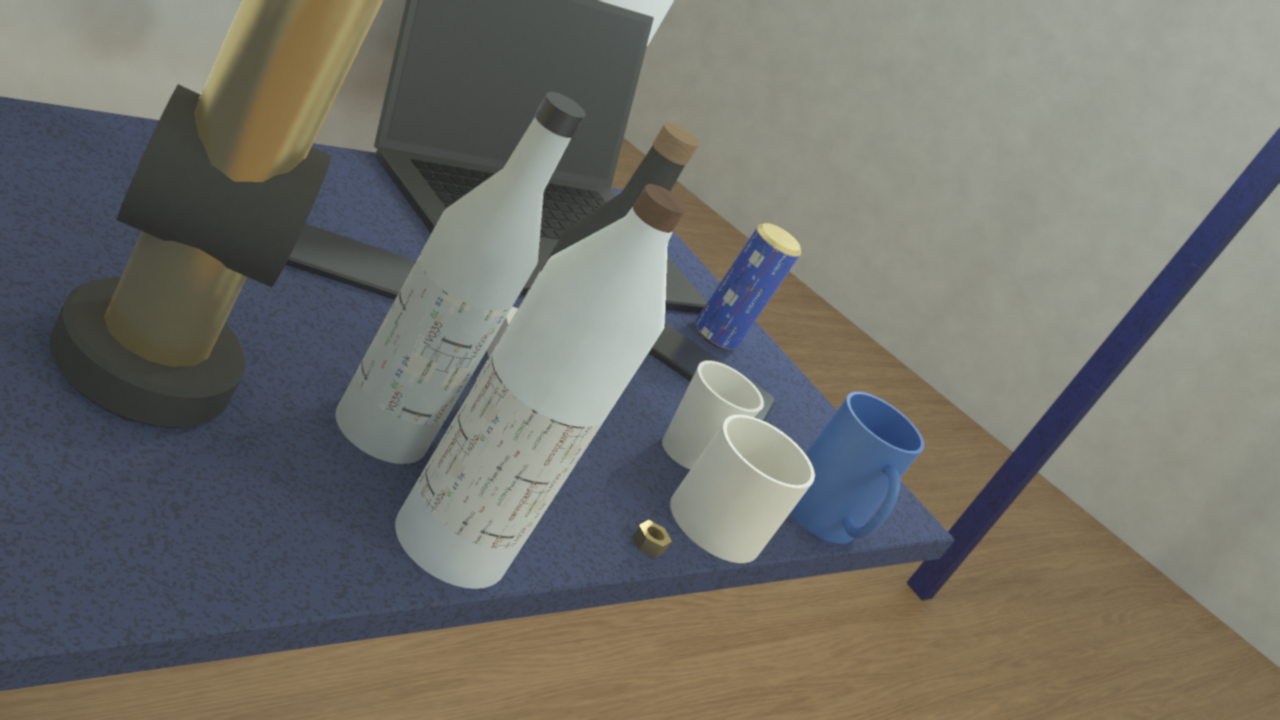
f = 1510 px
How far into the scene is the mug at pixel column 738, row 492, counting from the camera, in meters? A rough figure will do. 1.2 metres.
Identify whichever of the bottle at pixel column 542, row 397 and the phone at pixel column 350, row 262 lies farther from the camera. The phone.
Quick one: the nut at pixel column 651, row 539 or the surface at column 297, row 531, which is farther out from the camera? The nut at pixel column 651, row 539.
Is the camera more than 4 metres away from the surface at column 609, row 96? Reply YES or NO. NO.
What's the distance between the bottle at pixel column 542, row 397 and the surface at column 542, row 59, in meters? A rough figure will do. 0.7 metres.
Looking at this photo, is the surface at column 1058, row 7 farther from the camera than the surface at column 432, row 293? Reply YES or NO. YES.
